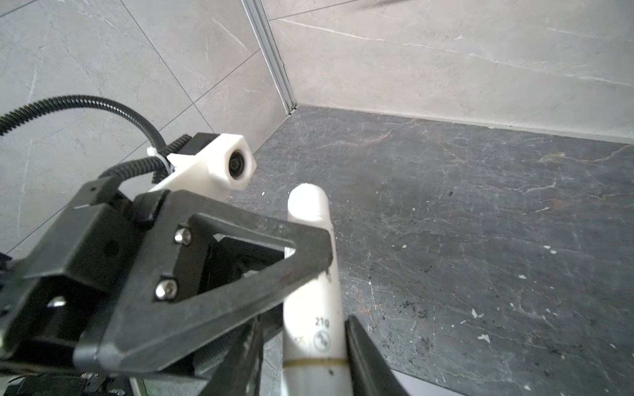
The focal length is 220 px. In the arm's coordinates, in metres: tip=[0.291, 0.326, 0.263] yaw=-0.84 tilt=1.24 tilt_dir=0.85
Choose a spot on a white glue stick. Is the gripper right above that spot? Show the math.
White glue stick: at (315, 373)
Where the gripper would land: (300, 325)
Gap right in the image ~ 0.010 m
Gap up in the image ~ -0.017 m
Image right, in the arm's axes = (cos(yaw), sin(yaw)) = (cos(-0.84), sin(-0.84)) = (0.667, -0.745)
Image up, in the arm's axes = (-sin(yaw), cos(yaw)) = (0.745, 0.667)
Move = gap right * image right + gap up * image up = 0.010 * (0.667, -0.745) + (-0.017) * (0.745, 0.667) = (-0.006, -0.019) m
New position = tip + move = (0.291, 0.326) + (-0.006, -0.019) = (0.285, 0.307) m
Distance to move = sqrt((-0.006)**2 + (-0.019)**2) = 0.01992 m
Lined up (within 0.02 m)? 0.01992 < 0.02, so yes
